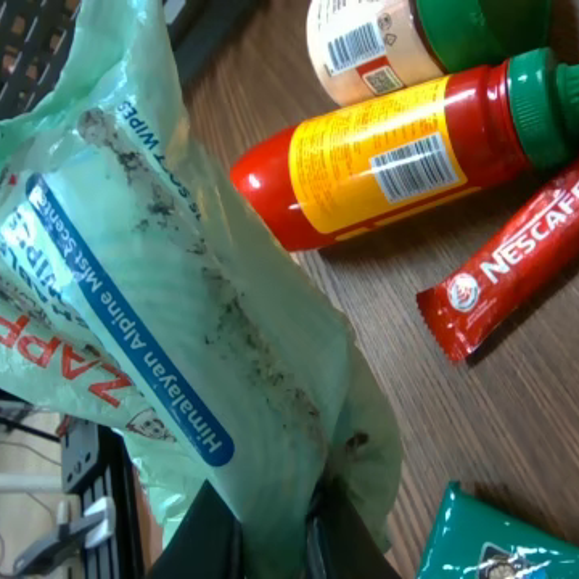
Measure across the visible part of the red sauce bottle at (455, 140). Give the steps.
True span ~ 4.4 cm
Edges: (435, 81), (472, 191)
Apparent span = sqrt((472 - 435)**2 + (191 - 81)**2) = 116 px
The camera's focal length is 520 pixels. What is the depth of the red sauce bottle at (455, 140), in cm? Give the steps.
Distance from the camera = focal length * true span / apparent span = 520 * 4.4 / 116 = 19.7 cm
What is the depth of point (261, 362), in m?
0.076
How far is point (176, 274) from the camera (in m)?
0.073
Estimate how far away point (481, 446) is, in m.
0.195
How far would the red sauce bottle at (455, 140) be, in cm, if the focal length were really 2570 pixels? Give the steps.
Distance from the camera = focal length * true span / apparent span = 2570 * 4.4 / 116 = 97.5 cm
